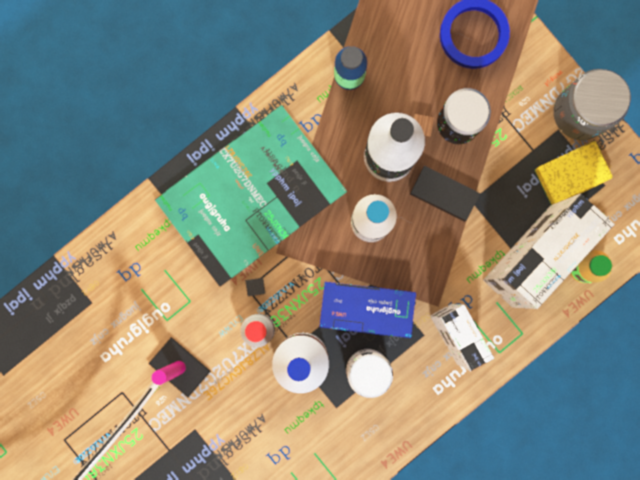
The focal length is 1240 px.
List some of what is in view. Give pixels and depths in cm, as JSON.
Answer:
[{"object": "bottle", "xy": [300, 363], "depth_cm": 156.1}]

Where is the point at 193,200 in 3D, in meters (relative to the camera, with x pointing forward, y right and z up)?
(1.855, -0.189, 0.059)

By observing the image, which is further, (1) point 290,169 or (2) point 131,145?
(2) point 131,145

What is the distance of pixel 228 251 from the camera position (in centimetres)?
185.1

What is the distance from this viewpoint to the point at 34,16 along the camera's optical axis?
8.377ft

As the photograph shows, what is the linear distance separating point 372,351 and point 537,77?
0.487 m

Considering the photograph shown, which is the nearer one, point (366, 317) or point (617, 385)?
point (366, 317)

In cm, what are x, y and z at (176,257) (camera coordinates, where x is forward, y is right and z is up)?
(186.9, -21.6, -2.6)

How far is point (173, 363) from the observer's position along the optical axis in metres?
1.784

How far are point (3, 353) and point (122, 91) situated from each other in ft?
2.739

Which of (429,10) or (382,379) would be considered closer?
(382,379)

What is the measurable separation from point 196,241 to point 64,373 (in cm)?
28.0

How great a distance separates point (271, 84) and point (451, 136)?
0.939 ft

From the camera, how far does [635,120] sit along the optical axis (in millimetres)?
2542

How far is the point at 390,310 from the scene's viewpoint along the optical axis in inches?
70.47

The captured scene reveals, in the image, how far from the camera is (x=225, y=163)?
185.7 centimetres

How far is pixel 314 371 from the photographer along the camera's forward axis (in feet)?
5.363

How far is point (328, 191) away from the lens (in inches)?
73.05
